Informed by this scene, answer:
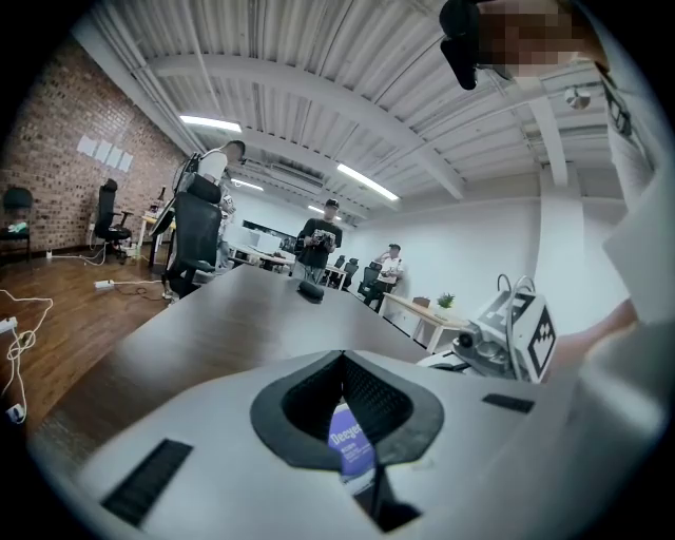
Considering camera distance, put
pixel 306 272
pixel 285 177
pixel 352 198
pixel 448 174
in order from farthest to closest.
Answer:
pixel 352 198
pixel 285 177
pixel 448 174
pixel 306 272

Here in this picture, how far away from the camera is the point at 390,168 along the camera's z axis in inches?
103.91

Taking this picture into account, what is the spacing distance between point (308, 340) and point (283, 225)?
5.268 meters

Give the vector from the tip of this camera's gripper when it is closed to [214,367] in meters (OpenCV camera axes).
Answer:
(-0.196, 0.092, 0.070)

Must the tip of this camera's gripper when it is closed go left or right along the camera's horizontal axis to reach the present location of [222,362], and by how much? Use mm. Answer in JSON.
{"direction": "left", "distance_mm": 194}

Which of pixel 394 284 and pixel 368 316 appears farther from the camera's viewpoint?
pixel 394 284

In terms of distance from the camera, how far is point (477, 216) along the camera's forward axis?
77.26 inches

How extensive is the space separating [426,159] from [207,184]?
250.4cm

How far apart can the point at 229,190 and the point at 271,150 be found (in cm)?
284.7

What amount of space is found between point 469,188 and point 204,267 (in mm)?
3513

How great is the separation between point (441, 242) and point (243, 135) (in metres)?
4.310

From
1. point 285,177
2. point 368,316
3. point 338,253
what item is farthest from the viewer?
point 338,253

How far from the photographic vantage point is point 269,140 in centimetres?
246.7

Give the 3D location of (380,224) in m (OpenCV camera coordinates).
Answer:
(1.132, -1.320, 4.333)

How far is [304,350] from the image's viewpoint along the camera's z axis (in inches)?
12.75

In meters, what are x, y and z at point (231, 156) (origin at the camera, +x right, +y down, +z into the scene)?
(-1.051, -1.106, 1.166)

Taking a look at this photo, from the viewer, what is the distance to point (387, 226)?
3995 millimetres

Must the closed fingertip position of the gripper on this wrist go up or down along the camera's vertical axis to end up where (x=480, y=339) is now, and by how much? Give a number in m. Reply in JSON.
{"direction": "down", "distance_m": 0.020}

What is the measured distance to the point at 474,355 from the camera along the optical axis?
0.410ft

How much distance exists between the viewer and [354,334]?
0.497m

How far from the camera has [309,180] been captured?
3642mm

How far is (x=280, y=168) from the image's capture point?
132.44 inches

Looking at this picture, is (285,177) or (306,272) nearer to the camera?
(306,272)

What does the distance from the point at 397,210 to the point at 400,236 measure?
0.722 m

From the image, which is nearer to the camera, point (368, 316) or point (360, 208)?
point (368, 316)

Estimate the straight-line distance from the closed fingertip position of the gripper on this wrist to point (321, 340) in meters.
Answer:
0.318

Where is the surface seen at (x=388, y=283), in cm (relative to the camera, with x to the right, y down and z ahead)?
(95.9, 24.9, 306.9)
